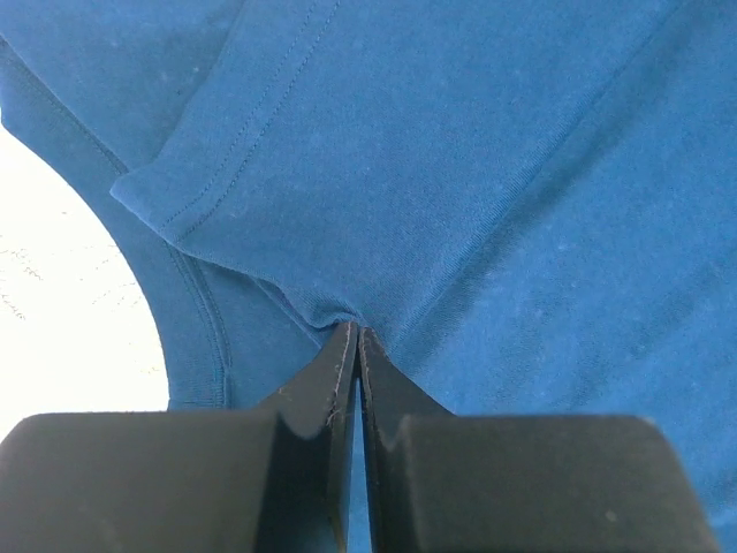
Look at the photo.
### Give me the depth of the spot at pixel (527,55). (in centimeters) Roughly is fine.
15 centimeters.

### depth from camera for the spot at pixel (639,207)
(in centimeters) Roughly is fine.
17 centimeters.

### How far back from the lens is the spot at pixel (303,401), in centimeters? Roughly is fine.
8 centimeters.

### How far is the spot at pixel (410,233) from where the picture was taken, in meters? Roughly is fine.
0.16 meters.

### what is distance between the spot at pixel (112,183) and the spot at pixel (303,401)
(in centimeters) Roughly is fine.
13 centimeters.

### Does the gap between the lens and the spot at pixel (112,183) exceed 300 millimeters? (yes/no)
No.

